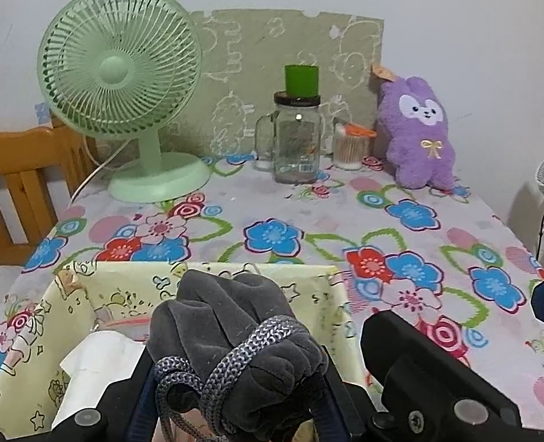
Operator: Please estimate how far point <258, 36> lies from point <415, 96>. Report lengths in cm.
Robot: Straight line: 29.9 cm.
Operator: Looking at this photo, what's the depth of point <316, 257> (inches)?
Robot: 15.7 in, roughly.
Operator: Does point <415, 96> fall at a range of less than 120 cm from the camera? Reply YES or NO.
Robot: YES
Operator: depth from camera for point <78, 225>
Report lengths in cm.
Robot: 45.7 cm or so.
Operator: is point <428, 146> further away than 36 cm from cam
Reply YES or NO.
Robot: YES
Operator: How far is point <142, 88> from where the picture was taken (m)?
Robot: 0.393 m or so.
